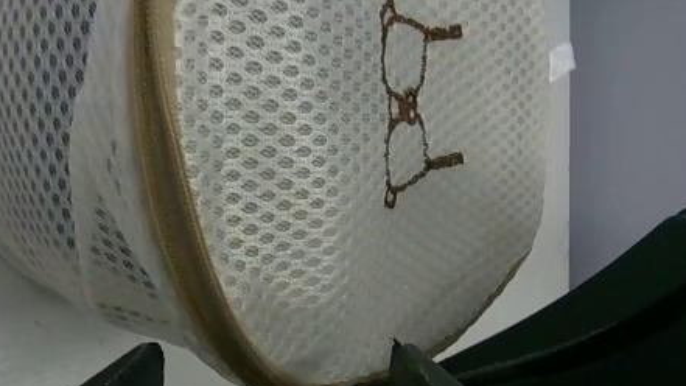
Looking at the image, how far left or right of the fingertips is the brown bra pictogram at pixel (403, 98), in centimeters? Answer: Right 3.3 centimeters
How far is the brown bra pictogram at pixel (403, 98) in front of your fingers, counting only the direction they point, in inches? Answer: 2.5 inches
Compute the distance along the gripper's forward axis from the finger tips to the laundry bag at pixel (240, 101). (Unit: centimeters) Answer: 2.8 centimeters
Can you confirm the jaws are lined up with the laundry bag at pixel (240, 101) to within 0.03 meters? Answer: No
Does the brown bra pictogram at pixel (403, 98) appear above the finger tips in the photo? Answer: Yes
